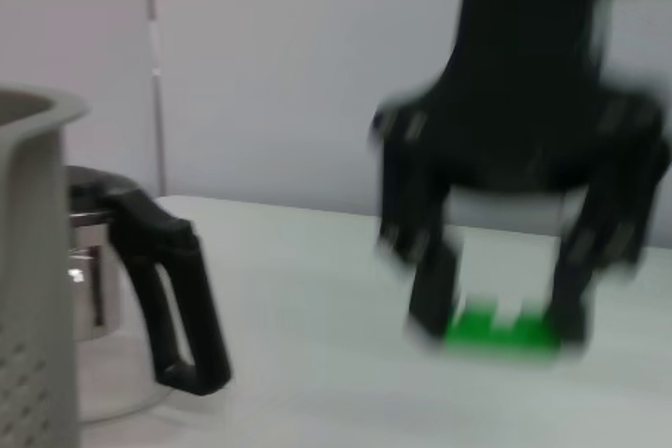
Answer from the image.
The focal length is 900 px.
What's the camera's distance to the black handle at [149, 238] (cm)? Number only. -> 44.1
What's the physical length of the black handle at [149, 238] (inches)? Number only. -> 4.4
